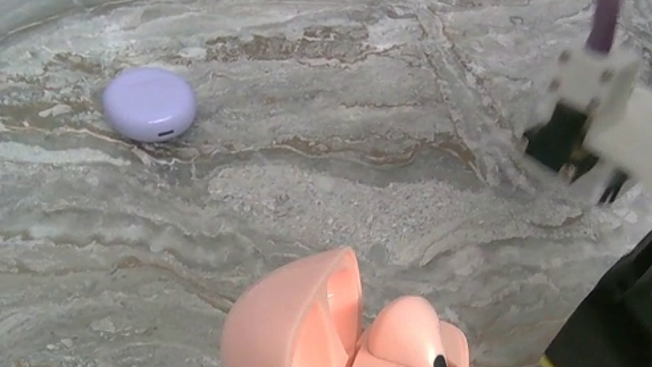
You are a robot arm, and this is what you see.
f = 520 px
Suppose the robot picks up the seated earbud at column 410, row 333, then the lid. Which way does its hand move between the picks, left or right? left
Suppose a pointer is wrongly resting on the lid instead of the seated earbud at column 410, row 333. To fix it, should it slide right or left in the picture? right
